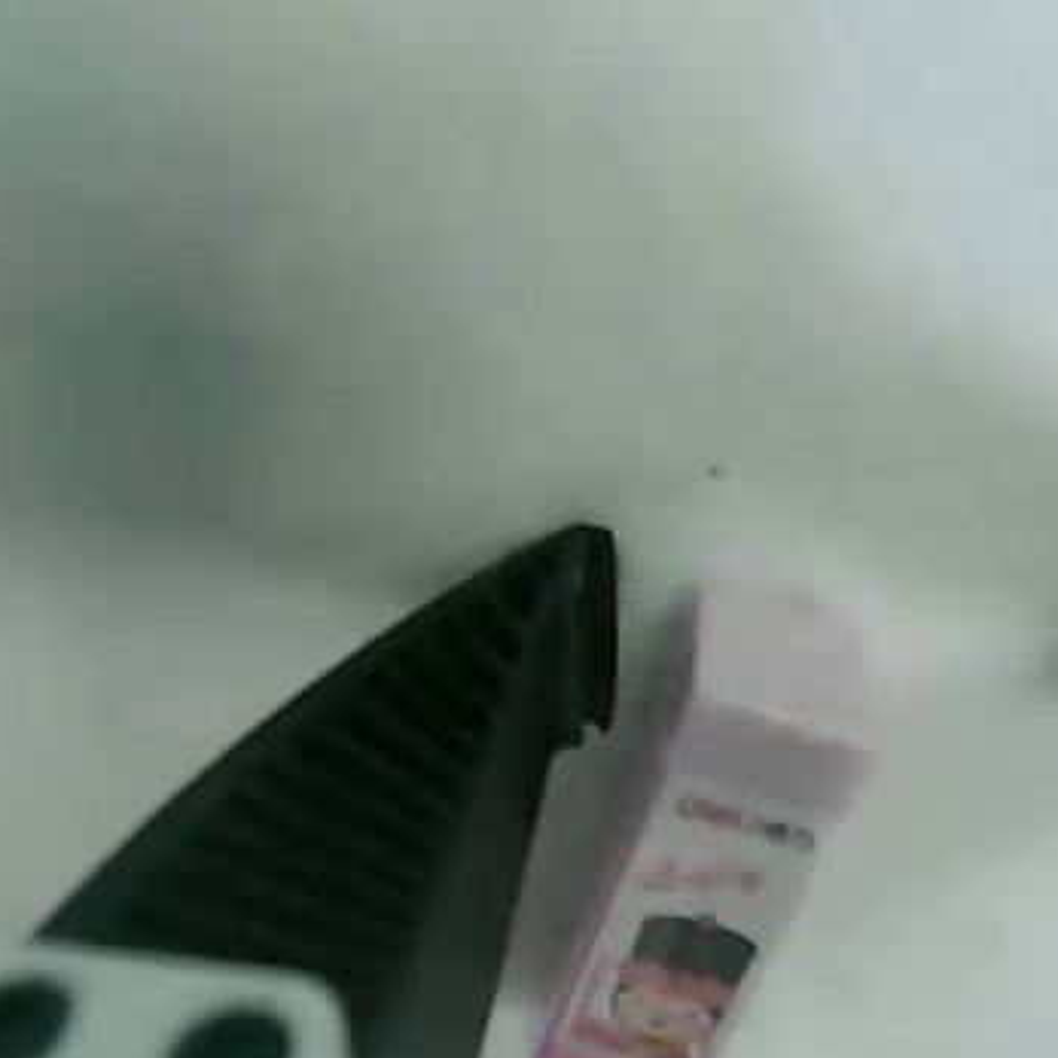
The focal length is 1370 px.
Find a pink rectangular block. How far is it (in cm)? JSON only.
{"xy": [760, 772], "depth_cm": 12.0}
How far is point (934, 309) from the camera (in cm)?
11.6
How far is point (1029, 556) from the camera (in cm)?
12.8
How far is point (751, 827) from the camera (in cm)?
12.2
